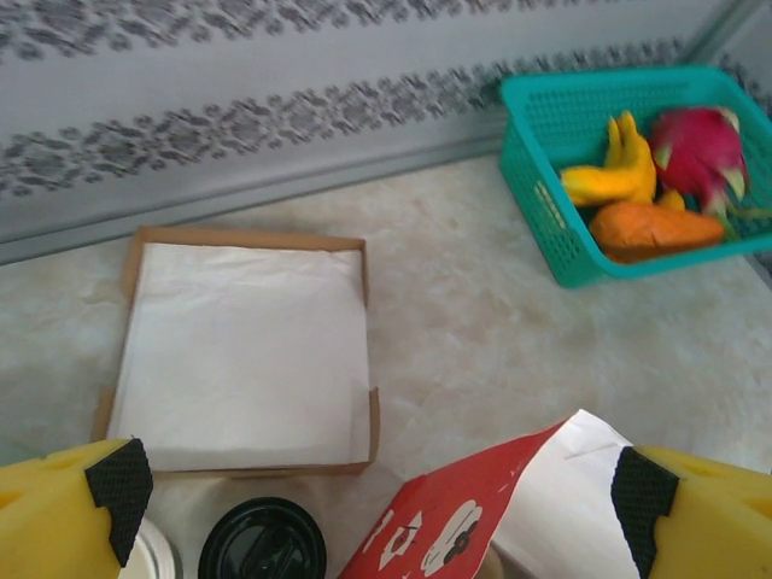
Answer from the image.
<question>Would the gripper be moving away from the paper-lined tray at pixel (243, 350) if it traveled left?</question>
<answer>No.</answer>
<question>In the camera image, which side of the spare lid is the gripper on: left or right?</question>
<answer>Right.</answer>
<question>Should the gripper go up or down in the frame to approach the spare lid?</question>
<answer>Down.</answer>
